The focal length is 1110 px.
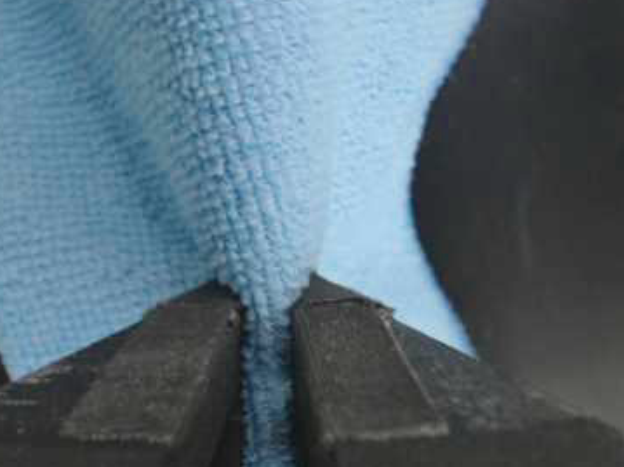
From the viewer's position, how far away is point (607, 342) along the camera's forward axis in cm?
26.9

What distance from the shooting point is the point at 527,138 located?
0.263 metres

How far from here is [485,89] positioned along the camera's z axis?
262mm

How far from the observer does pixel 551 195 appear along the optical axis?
0.265 m

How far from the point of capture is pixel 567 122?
0.860ft

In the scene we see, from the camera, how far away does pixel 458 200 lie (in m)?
0.266

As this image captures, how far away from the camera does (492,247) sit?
0.267 meters

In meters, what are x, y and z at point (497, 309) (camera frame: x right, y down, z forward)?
(0.045, 0.019, 0.268)

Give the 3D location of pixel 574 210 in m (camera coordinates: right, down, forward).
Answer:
(0.063, -0.005, 0.265)

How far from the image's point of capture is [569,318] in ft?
0.881

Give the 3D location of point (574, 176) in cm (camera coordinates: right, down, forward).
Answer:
(6.2, -1.4, 26.4)

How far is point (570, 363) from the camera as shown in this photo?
270 mm
